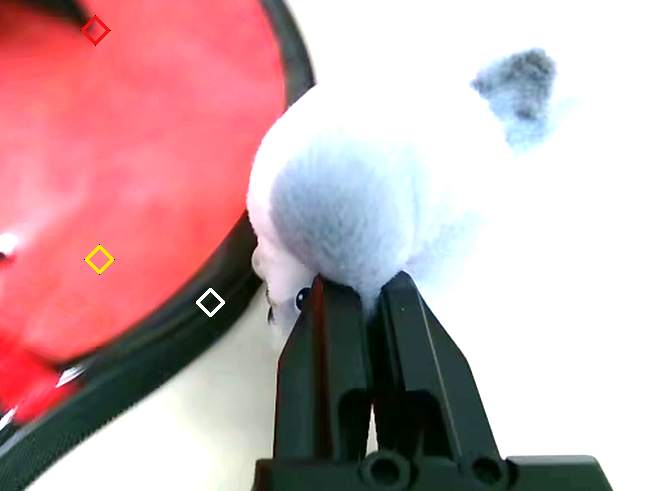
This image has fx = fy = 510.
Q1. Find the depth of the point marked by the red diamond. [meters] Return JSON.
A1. {"result_m": 0.204}

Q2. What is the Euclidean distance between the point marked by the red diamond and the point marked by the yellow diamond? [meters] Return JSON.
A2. {"result_m": 0.093}

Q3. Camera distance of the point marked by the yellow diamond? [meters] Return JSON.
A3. {"result_m": 0.197}

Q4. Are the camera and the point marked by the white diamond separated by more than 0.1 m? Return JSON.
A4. {"result": true}

